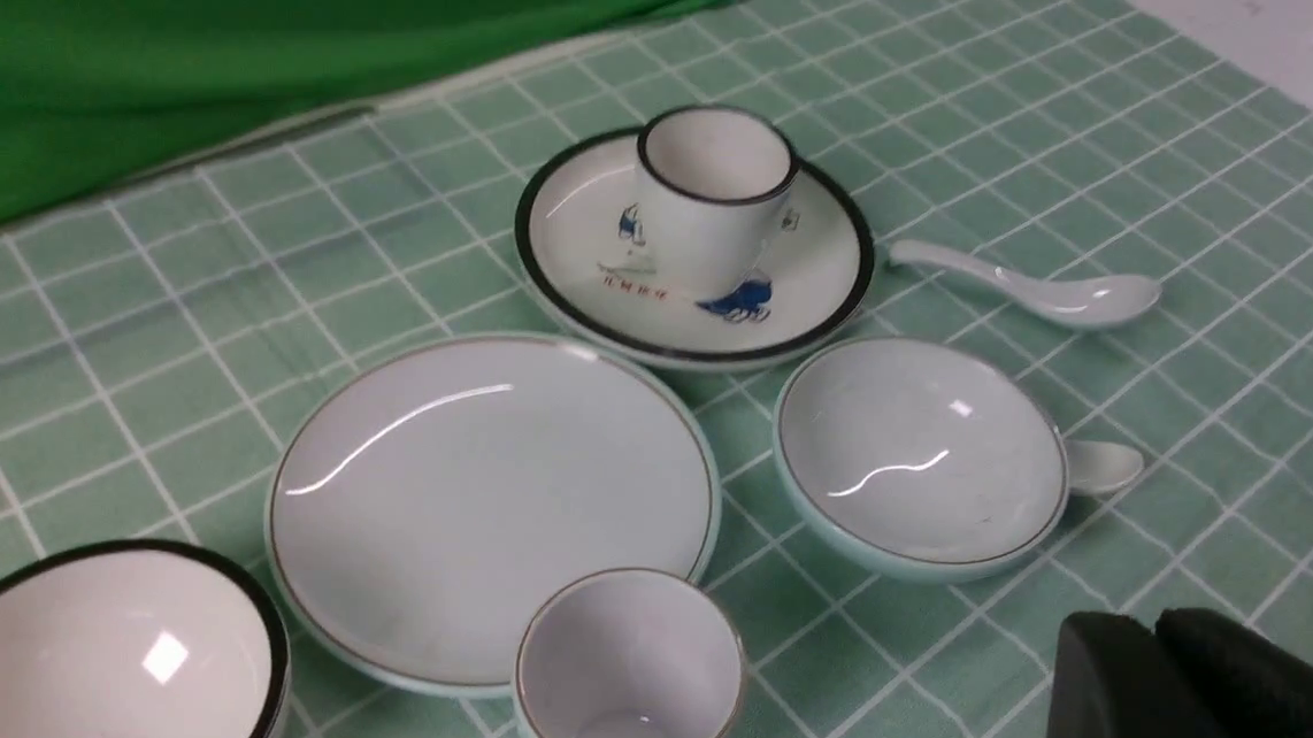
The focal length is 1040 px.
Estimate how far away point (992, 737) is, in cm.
40.7
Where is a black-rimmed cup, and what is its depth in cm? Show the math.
Position in the image: (718, 159)
Edges: (718, 106), (718, 297)
Apparent size = 297 - 106 = 191 px
True size ≈ 9.3 cm
Distance from the camera = focal length · true size / apparent size = 1040 · 9.3 / 191 = 50.6 cm
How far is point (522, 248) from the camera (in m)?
0.522
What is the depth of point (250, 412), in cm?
46.1
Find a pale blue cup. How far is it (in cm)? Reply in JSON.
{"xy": [630, 659], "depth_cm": 37.6}
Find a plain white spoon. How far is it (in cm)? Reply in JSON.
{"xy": [1090, 302], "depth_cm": 56.3}
